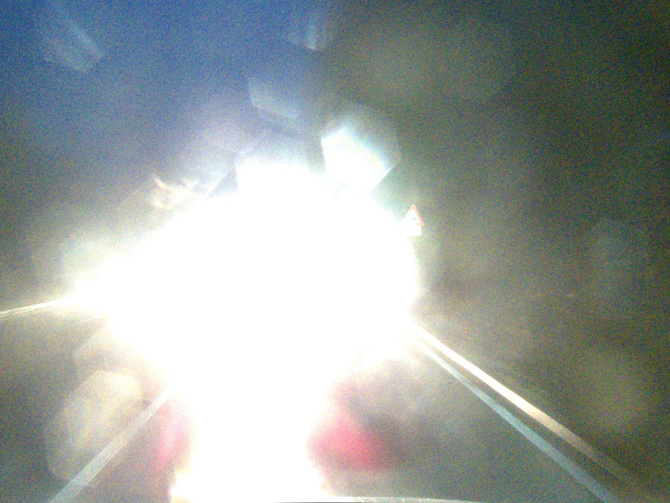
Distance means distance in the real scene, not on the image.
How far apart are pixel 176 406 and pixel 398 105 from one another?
21.6m

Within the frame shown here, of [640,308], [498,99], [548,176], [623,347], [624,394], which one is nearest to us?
[624,394]

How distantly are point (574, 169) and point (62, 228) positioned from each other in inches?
2078

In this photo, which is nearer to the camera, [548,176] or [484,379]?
[484,379]

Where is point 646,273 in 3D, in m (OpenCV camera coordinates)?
(5.16, 0.34, 11.26)

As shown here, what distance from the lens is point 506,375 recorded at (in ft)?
27.1

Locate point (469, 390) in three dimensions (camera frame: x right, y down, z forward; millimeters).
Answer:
(1611, 1582, 8144)

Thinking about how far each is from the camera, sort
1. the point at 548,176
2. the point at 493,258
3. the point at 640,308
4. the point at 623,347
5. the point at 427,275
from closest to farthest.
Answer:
the point at 623,347
the point at 640,308
the point at 548,176
the point at 493,258
the point at 427,275

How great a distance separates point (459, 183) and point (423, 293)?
13.5 feet

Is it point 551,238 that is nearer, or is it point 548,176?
point 551,238

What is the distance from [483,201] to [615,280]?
1022 centimetres

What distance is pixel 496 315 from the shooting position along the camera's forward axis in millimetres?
14799

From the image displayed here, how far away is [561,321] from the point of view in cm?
1182

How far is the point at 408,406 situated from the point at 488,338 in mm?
11443

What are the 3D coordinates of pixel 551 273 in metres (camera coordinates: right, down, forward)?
(4.84, 0.48, 15.19)

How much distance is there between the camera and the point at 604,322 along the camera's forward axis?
10556 mm

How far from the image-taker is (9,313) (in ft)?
54.1

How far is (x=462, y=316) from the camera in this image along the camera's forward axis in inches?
627

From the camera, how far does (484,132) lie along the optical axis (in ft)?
73.5

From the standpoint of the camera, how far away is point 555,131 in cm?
1729

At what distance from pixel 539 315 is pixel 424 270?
48.7 ft

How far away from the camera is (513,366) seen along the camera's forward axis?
9.38 metres

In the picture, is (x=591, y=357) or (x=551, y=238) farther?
(x=551, y=238)
